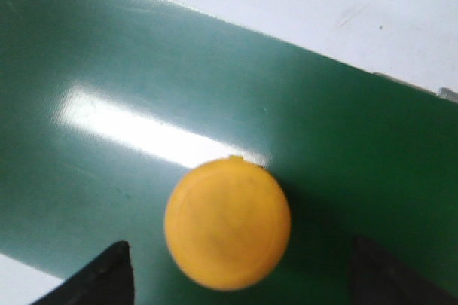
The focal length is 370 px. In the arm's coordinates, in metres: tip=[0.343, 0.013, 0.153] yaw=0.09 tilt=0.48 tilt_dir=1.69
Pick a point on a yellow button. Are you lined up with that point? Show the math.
Yellow button: pixel (228, 221)
Going straight down, the gripper lands at: (248, 262)
Error right in the picture ≈ -0.007 m
Error up in the picture ≈ 0.014 m
Picture right, in the arm's axes = (cos(yaw), sin(yaw)) = (cos(0.09), sin(0.09)) = (0.996, 0.090)
Picture up, in the arm's axes = (-sin(yaw), cos(yaw)) = (-0.090, 0.996)
Move = error right × picture right + error up × picture up = -0.007 × (0.996, 0.090) + 0.014 × (-0.090, 0.996) = (-0.008, 0.013) m
New position = tip + move = (0.343, 0.013) + (-0.008, 0.013) = (0.335, 0.026) m
Length of the move = √((-0.008)² + 0.013²) = 0.015 m
Lined up (within 0.02 m)? 0.015 < 0.02, so yes
